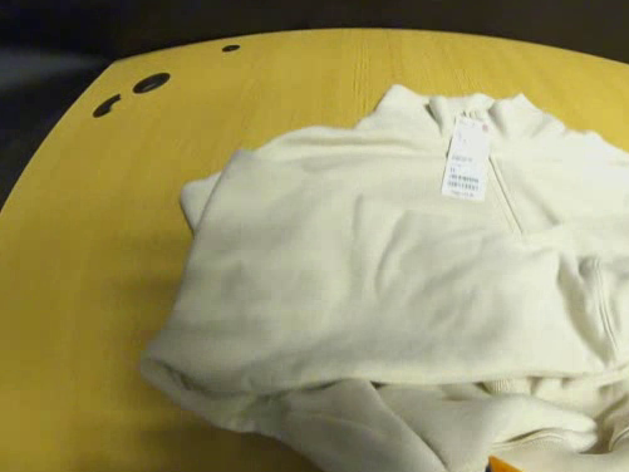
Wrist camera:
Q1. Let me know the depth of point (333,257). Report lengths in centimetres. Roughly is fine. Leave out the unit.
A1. 28

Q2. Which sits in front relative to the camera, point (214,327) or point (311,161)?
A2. point (214,327)

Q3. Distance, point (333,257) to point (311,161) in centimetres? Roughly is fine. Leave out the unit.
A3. 12

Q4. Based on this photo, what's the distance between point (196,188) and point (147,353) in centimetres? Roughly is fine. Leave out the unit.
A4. 16

